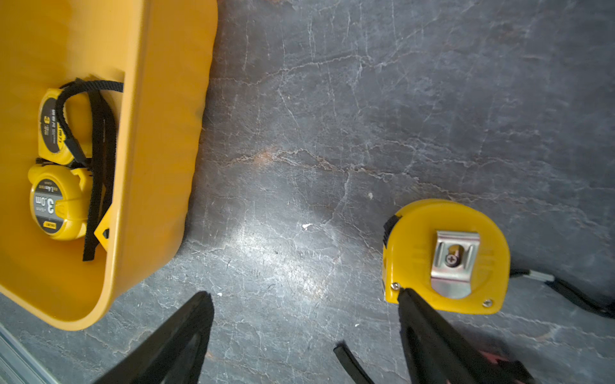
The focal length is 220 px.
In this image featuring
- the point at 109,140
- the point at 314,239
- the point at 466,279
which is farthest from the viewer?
the point at 109,140

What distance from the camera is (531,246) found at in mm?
120

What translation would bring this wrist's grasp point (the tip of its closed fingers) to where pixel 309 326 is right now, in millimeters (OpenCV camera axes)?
(4, 47, 65)

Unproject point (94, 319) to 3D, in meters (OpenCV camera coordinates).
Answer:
(-0.120, 0.072, 0.124)

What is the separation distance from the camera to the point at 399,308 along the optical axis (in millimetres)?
97

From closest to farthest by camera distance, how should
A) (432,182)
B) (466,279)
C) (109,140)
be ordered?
(466,279), (432,182), (109,140)

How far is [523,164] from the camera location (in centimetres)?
11.8

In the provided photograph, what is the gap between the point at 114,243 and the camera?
11.4 centimetres

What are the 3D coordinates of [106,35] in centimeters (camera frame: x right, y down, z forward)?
(-16.5, -11.8, 18.0)

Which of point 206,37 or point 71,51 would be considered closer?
point 206,37

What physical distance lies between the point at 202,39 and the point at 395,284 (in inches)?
7.41

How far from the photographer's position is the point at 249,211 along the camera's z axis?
0.538ft

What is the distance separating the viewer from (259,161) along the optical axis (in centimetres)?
15.8

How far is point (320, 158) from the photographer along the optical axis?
14.6cm

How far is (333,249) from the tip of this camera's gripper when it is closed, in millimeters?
59

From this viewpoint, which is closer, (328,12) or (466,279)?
(466,279)

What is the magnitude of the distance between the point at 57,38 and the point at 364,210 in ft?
0.94

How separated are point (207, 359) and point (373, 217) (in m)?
0.18

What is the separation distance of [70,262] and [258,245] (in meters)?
0.15

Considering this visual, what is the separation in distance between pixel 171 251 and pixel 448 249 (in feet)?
0.61

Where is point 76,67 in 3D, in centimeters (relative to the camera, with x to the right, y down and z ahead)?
(-20.2, -9.8, 19.1)

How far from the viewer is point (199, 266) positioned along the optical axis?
0.18 metres

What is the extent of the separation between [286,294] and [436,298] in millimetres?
98

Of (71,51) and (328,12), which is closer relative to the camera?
(328,12)

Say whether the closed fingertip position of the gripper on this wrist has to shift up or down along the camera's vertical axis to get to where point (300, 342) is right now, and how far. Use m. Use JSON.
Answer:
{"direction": "down", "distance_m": 0.060}

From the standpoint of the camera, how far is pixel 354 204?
14.3 cm

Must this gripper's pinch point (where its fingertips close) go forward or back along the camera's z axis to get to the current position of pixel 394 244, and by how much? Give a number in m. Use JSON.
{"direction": "forward", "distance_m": 0.022}
